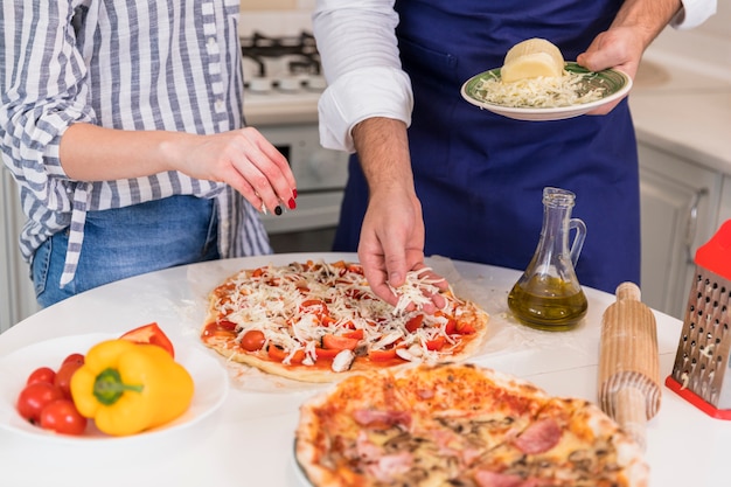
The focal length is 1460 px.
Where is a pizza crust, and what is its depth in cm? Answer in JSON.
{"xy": [325, 291], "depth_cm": 165.5}
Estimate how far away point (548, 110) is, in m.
1.555
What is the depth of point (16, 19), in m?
1.565
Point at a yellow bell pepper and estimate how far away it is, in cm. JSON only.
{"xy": [131, 387], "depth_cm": 128.8}
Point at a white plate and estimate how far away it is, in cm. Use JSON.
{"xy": [589, 82], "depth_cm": 168.7}
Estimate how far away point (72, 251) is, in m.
1.724
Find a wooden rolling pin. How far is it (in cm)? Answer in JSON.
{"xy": [629, 362], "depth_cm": 142.6}
